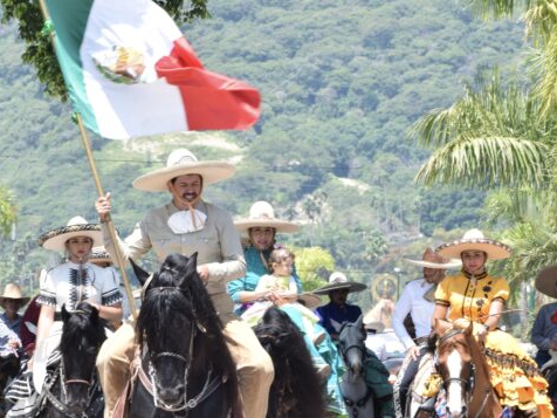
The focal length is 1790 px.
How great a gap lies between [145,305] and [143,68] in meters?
2.08

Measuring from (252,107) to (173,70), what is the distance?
608 mm

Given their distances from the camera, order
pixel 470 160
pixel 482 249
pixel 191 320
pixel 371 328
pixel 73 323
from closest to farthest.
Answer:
pixel 191 320 → pixel 73 323 → pixel 482 249 → pixel 371 328 → pixel 470 160

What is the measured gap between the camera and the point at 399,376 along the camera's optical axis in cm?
1719

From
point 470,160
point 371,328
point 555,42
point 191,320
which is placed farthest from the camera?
point 470,160

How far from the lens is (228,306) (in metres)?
12.0

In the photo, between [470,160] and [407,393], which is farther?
[470,160]

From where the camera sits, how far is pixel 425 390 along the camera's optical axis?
14914mm

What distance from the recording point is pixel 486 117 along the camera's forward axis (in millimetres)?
37784

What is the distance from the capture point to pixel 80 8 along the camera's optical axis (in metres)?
12.3

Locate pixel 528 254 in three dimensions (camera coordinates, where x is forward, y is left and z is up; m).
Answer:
(48.44, -6.79, -1.24)

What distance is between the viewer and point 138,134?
1180 centimetres

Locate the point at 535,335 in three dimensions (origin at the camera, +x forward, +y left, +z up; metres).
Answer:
(18.81, -2.71, -1.33)

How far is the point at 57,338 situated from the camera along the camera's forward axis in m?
14.3

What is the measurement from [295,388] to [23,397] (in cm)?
275

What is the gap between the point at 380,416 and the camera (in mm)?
18221

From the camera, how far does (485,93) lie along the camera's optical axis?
39.0 metres

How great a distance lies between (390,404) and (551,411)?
3469mm

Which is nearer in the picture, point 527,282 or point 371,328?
point 371,328

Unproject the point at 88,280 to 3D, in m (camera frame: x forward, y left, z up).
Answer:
(15.19, 1.61, -0.61)

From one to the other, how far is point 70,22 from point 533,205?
37.6 meters

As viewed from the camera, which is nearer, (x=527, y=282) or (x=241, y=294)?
(x=241, y=294)

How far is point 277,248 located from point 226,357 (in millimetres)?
4329
